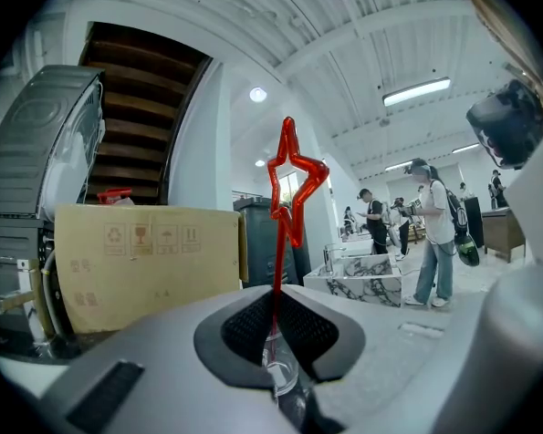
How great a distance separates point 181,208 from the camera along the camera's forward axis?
0.32m

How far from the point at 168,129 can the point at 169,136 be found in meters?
0.11

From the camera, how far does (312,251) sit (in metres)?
1.24

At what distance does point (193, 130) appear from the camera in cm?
111.0

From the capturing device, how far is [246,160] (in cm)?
637.0

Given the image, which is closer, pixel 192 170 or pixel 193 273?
pixel 193 273

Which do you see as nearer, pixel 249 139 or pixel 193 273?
pixel 193 273

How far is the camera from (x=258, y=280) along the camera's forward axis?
2.891ft

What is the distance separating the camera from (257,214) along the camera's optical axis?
1005mm

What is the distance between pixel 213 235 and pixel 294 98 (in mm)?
1809

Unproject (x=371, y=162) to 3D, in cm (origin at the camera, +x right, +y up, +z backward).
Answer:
(315.0, 171.8, -358.9)

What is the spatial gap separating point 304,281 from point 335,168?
617.9 cm

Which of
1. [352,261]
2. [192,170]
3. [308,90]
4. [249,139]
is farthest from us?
[249,139]

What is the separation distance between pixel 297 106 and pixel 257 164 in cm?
558.8

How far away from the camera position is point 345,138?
2.42 metres

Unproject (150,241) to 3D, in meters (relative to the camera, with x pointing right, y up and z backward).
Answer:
(-0.280, -0.056, -0.259)

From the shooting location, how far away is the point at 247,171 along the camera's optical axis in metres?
7.34

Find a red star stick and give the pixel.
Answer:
(293, 177)
